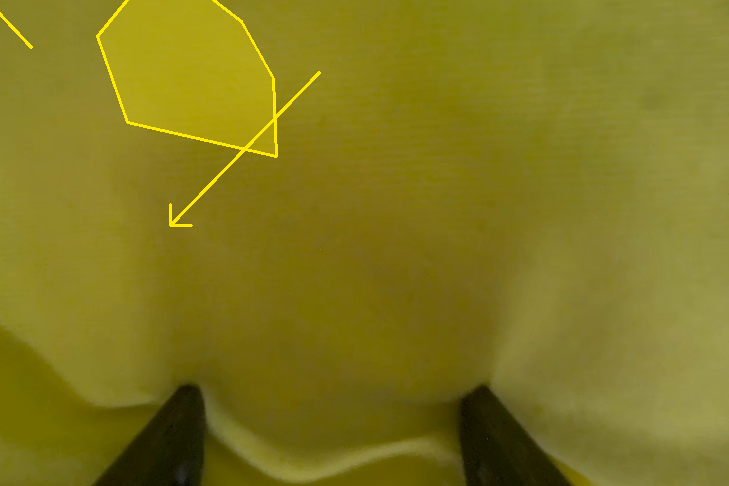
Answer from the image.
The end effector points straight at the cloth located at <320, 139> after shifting zero centimetres left and six centimetres up.
